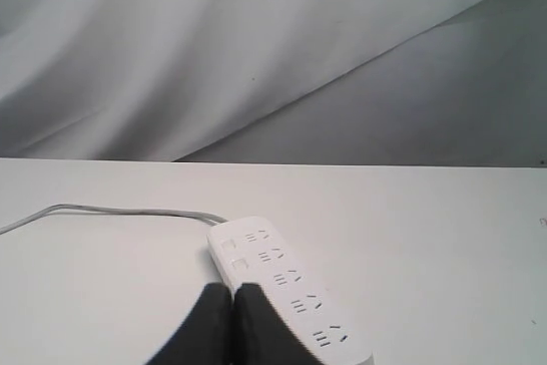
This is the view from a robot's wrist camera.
Is the power strip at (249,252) leftward or rightward of the gripper? Right.
find the forward offset of the power strip from the fingertips along the tool axis
Measure in inches. 13.3 inches.
